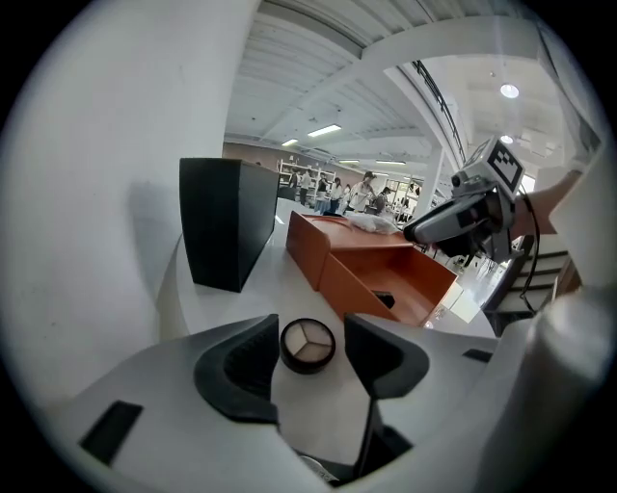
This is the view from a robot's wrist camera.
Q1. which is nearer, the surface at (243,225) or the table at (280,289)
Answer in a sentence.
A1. Between the surface at (243,225) and the table at (280,289), the one that comes first in depth is the surface at (243,225).

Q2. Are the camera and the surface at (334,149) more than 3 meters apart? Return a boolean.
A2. true

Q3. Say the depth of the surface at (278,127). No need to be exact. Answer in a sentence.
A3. The range from the camera to the surface at (278,127) is 3.4 meters.

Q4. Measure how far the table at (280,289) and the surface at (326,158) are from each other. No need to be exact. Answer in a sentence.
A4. distance from the table at (280,289) to the surface at (326,158) is roughly 5.1 meters

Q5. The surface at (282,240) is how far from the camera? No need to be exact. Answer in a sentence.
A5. In this image, the depth of the surface at (282,240) is roughly 0.3 meters.

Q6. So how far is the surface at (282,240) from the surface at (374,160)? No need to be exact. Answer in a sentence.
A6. The 3D distance between the surface at (282,240) and the surface at (374,160) comes to 4.9 meters.

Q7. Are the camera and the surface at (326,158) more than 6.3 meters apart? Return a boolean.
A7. false

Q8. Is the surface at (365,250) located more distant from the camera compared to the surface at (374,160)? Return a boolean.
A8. false

